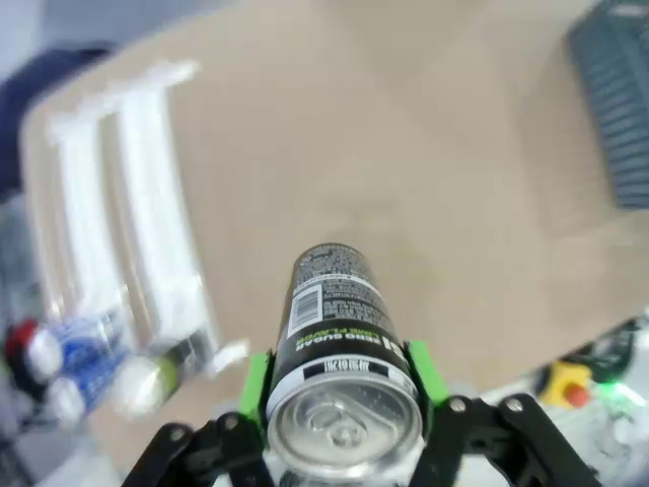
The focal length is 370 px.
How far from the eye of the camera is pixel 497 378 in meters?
0.43

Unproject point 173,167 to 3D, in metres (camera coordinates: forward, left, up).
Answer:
(0.419, 0.197, 0.119)

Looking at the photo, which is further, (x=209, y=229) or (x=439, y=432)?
(x=209, y=229)

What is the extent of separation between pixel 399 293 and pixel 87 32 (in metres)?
1.75

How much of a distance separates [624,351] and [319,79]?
0.73 meters

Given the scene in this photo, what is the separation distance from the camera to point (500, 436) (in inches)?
3.55

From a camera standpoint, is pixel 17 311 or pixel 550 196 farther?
pixel 17 311

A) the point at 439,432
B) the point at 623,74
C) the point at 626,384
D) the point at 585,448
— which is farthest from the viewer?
the point at 585,448

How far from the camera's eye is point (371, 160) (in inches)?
16.53

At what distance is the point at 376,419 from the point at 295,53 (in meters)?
0.44

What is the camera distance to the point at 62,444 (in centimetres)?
135.2

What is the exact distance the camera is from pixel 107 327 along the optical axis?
41.2 cm

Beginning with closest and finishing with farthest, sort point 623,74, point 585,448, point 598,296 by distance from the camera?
1. point 623,74
2. point 598,296
3. point 585,448

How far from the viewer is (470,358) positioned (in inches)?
17.02

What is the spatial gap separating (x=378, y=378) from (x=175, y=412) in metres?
0.44

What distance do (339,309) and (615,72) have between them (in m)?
0.51

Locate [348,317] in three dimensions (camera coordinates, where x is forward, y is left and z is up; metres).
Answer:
(0.133, -0.006, -0.020)

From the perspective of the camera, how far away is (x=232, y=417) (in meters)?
0.10

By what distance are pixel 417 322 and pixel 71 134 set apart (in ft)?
1.80

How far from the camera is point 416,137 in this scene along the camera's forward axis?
41.7 centimetres

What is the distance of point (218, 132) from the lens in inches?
16.50

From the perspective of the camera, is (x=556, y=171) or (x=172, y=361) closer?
(x=172, y=361)

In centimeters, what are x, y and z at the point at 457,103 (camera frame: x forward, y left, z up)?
(41.4, -15.8, 20.0)
